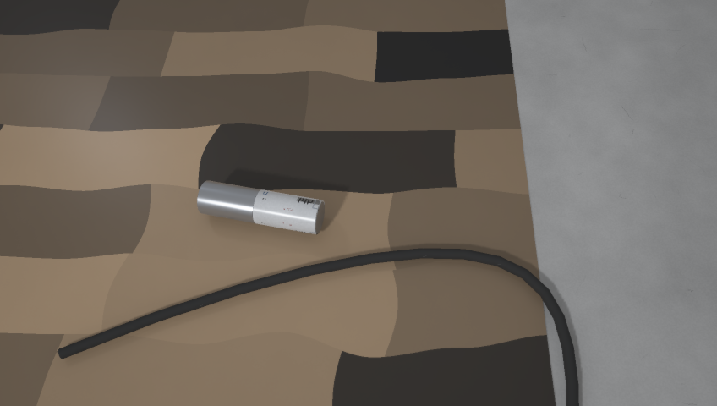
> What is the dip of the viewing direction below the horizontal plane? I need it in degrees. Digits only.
59
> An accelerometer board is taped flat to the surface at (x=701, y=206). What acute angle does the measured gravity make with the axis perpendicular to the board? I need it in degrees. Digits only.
0
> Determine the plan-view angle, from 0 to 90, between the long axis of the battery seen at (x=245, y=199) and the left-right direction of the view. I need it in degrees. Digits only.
13
